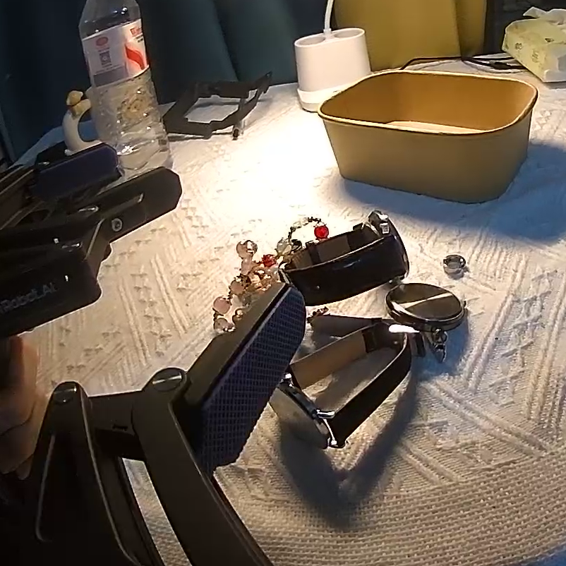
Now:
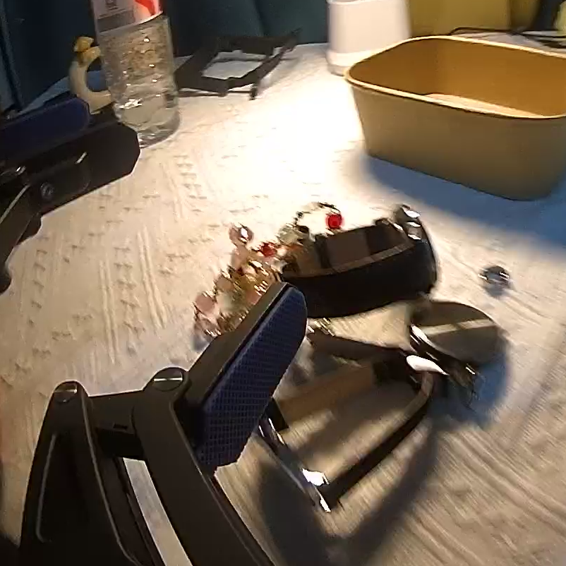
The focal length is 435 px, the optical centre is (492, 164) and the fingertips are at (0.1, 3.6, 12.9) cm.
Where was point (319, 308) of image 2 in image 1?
[315, 297]
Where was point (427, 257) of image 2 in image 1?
[399, 250]
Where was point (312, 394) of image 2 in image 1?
[317, 360]
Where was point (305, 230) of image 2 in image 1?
[297, 242]
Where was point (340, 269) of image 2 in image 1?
[330, 261]
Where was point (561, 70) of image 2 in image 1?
[503, 90]
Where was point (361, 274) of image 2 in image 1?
[347, 266]
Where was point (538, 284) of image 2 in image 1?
[489, 266]
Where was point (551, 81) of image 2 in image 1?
[494, 100]
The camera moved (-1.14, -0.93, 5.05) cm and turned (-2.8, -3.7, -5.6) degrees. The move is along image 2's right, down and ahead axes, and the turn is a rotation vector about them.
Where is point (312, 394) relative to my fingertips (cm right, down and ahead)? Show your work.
Match in image 1: (317, 360)
Lens distortion: too large to triangulate
Depth ≈ 12.8 cm
Right of the camera ≈ -6.3 cm
Down from the camera ≈ 8.1 cm
From the fingertips = (right, down, depth) - fingertips = (-6.3, 8.1, 12.8) - (0.1, 3.6, 12.9) = (-6.4, 4.5, -0.1) cm
Between the fingers? no
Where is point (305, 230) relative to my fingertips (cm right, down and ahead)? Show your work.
Match in image 1: (297, 242)
Lens distortion: large, but it mostly cancels out here
Without the rotation = (297, 242) rotated by (2.8, 3.7, 5.6) degrees = (326, 201)
Parallax in y = 201 - 230 = -29 px
Pixels from centre = 201 - 164 = 37 px
Depth = (focal length · move down - pixels from centre · move ahead) / parallax = (435 · (-0.93) - 37 · 5.05) / (-29) = (-404.55 - 186.85) / (-29) = -591.4 / (-29) = 20.4 cm
Right of the camera ≈ -9.5 cm
Down from the camera ≈ 3.4 cm
From the fingertips = (right, down, depth) - fingertips = (-9.5, 3.4, 20.4) - (0.1, 3.6, 12.9) = (-9.6, -0.2, 7.5) cm
Between the fingers? no
